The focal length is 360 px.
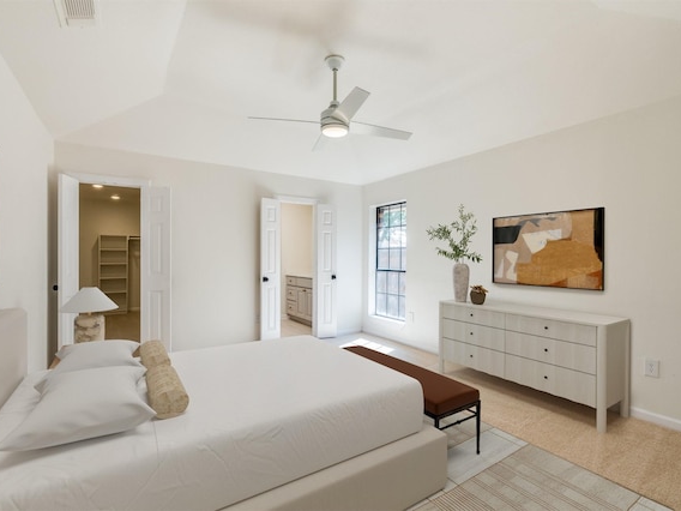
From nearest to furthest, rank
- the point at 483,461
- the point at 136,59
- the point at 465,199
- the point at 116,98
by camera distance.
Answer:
the point at 483,461 → the point at 136,59 → the point at 116,98 → the point at 465,199

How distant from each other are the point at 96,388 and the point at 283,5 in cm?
246

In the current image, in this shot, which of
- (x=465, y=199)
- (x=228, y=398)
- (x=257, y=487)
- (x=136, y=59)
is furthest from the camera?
(x=465, y=199)

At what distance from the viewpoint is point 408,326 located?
5.10 meters

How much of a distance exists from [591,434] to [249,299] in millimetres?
3983

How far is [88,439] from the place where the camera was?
1.40 meters

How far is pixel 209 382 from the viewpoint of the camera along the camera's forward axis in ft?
6.74

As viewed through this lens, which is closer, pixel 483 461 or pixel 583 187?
pixel 483 461

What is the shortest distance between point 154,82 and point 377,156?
110 inches

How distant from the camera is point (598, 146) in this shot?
120 inches

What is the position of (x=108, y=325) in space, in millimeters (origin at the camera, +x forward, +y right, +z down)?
(6218, -3960, 1201)

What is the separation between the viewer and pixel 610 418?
283 centimetres

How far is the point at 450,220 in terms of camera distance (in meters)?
4.46

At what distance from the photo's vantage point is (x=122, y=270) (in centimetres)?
753

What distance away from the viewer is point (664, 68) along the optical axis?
2.50 metres

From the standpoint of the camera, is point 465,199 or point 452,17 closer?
point 452,17

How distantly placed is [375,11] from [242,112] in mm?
2178

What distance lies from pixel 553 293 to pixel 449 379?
1.65 meters

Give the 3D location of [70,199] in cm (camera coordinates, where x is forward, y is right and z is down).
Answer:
(372, -275, -57)

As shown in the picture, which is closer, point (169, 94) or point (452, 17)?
point (452, 17)

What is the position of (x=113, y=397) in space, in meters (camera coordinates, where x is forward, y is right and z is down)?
(1.43, -0.89, 0.56)

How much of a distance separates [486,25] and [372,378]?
252cm

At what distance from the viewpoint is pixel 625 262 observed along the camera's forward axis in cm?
290
